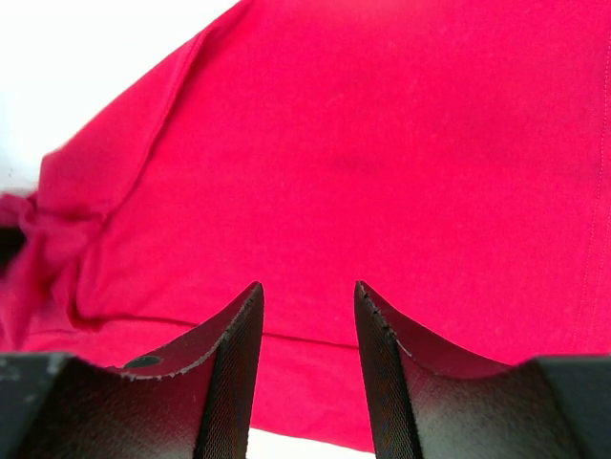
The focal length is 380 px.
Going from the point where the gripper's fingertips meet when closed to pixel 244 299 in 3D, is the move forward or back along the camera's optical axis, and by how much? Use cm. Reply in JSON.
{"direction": "back", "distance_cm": 2.6}

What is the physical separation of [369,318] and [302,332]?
0.199 metres

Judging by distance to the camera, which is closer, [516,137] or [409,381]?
[409,381]

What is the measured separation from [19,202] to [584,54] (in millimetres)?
394

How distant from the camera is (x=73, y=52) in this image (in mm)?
257

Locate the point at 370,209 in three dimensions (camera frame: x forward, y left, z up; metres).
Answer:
(0.244, -0.037, 0.017)

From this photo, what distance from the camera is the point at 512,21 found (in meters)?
0.184

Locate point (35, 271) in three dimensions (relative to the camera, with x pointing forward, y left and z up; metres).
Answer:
(0.307, 0.229, -0.029)

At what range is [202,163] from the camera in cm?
26.3

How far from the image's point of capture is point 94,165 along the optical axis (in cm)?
28.8

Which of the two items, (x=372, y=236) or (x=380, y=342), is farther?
(x=372, y=236)

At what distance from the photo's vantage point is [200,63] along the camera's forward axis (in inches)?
9.26

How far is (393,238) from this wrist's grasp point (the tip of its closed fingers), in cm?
11.3

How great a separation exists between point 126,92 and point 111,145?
44 mm

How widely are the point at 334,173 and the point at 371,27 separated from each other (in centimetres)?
8.5

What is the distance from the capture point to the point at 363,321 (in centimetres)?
12.3

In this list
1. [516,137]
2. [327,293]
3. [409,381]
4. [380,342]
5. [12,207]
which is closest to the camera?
[409,381]

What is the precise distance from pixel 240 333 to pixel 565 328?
23.3 centimetres

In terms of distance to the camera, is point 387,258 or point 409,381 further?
point 387,258

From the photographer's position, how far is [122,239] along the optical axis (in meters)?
0.313

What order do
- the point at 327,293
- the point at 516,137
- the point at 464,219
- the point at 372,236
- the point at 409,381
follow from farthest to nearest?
the point at 327,293 > the point at 372,236 > the point at 464,219 > the point at 516,137 > the point at 409,381

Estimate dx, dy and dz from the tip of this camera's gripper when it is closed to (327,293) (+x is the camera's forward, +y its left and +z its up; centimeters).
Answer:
(12.9, -1.2, -2.5)

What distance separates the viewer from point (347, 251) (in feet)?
0.854

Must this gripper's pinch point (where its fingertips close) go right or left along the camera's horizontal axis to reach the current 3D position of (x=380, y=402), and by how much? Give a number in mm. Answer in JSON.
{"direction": "right", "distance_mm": 19}

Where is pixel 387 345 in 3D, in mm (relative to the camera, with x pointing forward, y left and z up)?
(87, -17, -26)

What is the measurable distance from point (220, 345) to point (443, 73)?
18.6cm

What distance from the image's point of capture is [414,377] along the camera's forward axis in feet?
0.210
